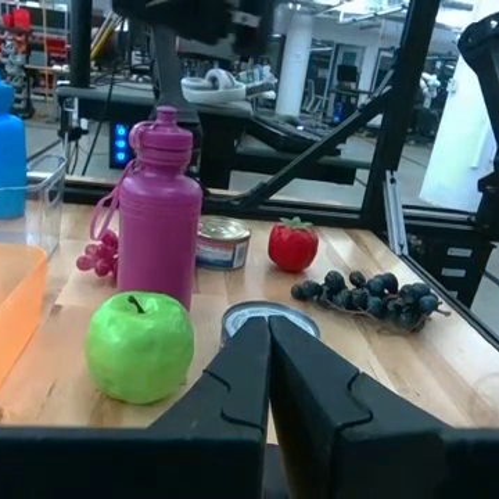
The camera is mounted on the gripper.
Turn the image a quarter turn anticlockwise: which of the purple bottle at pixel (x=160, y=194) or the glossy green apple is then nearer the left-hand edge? The purple bottle.
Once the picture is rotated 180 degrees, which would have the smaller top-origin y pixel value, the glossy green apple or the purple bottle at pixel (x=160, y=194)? The glossy green apple.
